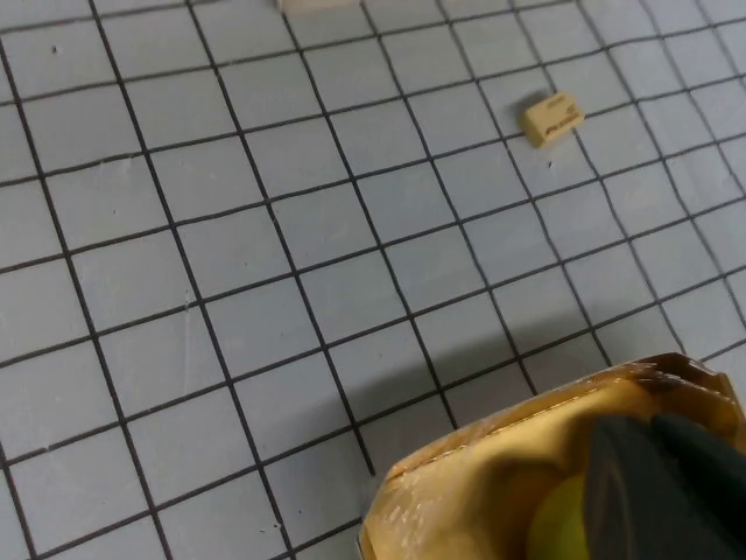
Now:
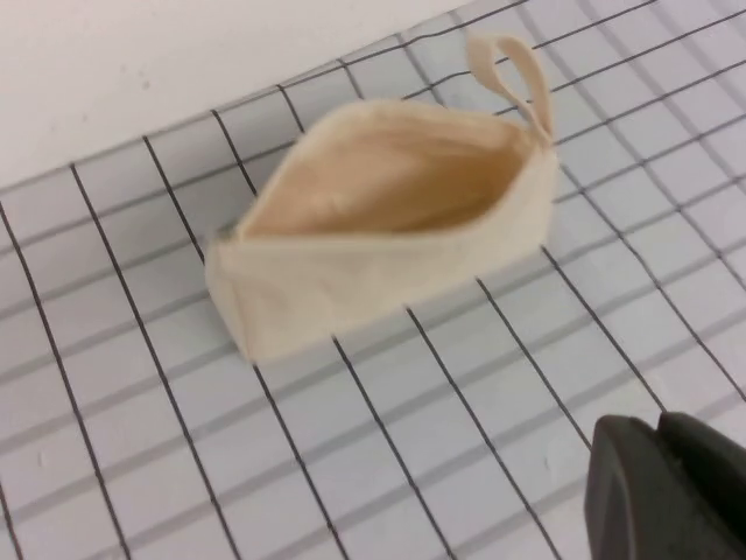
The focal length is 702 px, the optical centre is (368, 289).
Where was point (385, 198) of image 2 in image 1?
out of view
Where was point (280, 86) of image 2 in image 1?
out of view
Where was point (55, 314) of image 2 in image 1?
out of view
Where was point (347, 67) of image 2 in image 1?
out of view
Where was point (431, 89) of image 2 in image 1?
out of view
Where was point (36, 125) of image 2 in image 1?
out of view
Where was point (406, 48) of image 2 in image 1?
out of view
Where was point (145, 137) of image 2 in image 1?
out of view
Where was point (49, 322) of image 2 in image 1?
out of view
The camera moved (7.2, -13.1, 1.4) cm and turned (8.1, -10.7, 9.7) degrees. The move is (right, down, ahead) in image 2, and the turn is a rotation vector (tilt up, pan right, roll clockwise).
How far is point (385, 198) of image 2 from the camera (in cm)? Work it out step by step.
Same point in image 1: out of view, so can't triangulate
Depth ≈ 42.9 cm
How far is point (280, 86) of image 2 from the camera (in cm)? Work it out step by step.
Same point in image 1: out of view, so can't triangulate
Depth ≈ 50.2 cm
